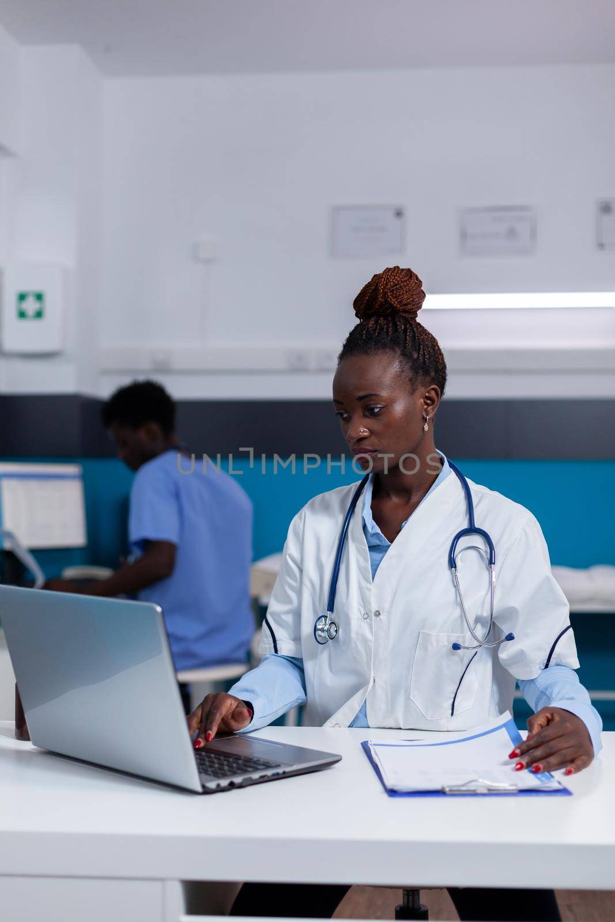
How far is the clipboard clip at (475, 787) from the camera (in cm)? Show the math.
Opposite edges: (442, 787), (517, 786)
Actual size: about 7.5 cm
Apparent size = sqrt((517 - 442)^2 + (787 - 786)^2) = 75 px
Focal length: about 900 px
Depth = focal length * actual size / apparent size = 900 * 7.5 / 75 = 90.0 cm
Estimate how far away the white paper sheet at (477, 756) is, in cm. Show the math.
Opposite edges: (378, 779), (555, 776)
Actual size: about 19.4 cm
Apparent size = sqrt((555 - 378)^2 + (779 - 776)^2) = 177 px
Depth = focal length * actual size / apparent size = 900 * 19.4 / 177 = 98.6 cm
